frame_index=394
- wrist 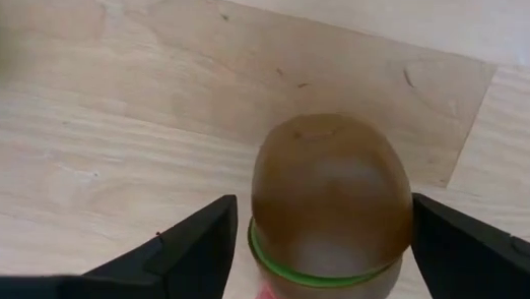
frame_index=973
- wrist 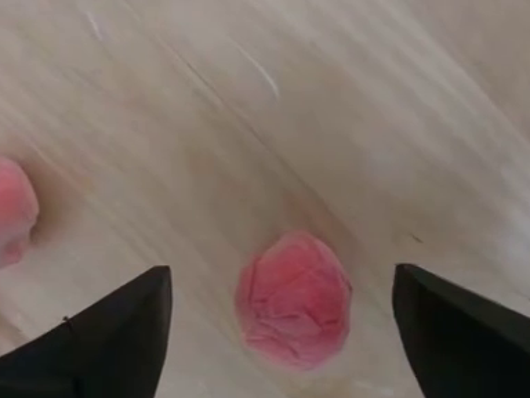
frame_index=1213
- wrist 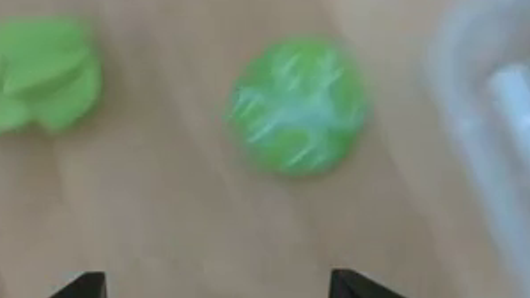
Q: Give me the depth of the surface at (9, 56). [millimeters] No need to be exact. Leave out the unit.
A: 219
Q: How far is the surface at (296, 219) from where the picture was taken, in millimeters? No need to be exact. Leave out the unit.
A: 242
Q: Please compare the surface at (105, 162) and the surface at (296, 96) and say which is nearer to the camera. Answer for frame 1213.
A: surface at (296, 96)
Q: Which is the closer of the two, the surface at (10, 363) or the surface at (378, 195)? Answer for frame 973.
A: surface at (10, 363)
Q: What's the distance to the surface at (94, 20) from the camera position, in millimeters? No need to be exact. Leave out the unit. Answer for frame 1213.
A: 264
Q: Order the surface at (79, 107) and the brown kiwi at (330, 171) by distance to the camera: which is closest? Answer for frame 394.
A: brown kiwi at (330, 171)
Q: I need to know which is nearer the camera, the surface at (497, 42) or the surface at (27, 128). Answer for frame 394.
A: surface at (497, 42)
